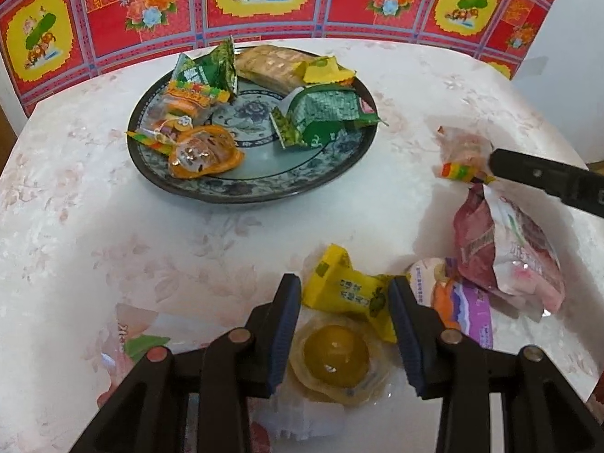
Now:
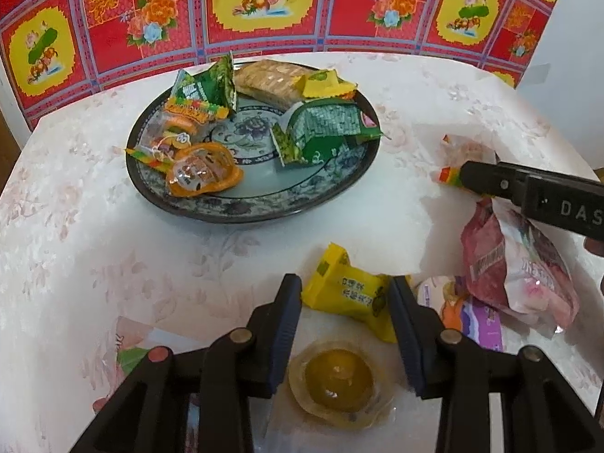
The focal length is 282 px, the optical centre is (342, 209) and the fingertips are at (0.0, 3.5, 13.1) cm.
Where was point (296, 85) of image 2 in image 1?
[296, 70]
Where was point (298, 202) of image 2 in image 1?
[297, 183]
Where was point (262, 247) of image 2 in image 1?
[262, 227]
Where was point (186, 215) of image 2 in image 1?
[188, 196]
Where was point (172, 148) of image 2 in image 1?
[174, 130]
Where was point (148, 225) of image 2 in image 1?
[150, 206]
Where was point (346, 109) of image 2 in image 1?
[345, 95]
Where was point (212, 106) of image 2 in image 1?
[213, 89]
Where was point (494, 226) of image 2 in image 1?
[484, 212]
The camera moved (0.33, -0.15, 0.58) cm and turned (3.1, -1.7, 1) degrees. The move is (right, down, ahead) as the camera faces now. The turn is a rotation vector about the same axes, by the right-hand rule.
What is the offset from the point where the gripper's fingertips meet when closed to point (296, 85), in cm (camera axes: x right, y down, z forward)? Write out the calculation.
Same point in image 1: (296, 70)
Lens distortion: too large to triangulate
Depth ≈ 18.2 cm
Right of the camera ≈ -3.2 cm
Down from the camera ≈ -8.7 cm
From the fingertips = (right, down, depth) - fingertips = (-3.2, -8.7, 18.2) - (0.0, 3.5, 13.1) = (-3.2, -12.2, 5.1) cm
Would the fingertips close on that exact spot? no
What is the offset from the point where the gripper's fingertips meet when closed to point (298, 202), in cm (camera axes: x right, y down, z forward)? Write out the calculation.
Same point in image 1: (297, 183)
Lens distortion: small
Without the rotation = (297, 183) rotated by (-3.1, 1.7, -1) degrees = (305, 199)
Parallax in x = 305 - 298 = 7 px, too small to triangulate
Depth ≈ 14.5 cm
Right of the camera = (x - centre x) · depth / focal length = (298 - 342) · 14.5 / 282 = -2.3 cm
Down from the camera = (y - centre y) · depth / focal length = (202 - 209) · 14.5 / 282 = -0.4 cm
From the fingertips = (right, down, depth) - fingertips = (-2.3, -0.4, 14.5) - (0.0, 3.5, 13.1) = (-2.3, -3.9, 1.4) cm
Would the fingertips close on that exact spot? no
